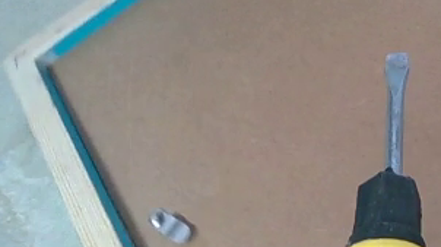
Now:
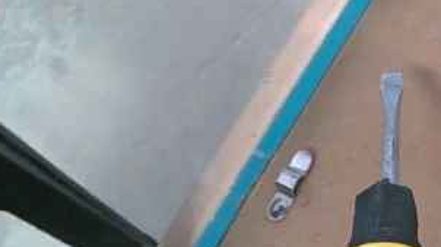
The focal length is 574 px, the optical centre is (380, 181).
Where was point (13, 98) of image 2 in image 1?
out of view
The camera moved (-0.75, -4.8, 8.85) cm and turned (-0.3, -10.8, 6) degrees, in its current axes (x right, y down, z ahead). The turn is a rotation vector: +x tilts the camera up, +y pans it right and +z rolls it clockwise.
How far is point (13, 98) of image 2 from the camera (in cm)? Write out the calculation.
Same point in image 1: out of view, so can't triangulate
Depth by eye ≈ 28.9 cm
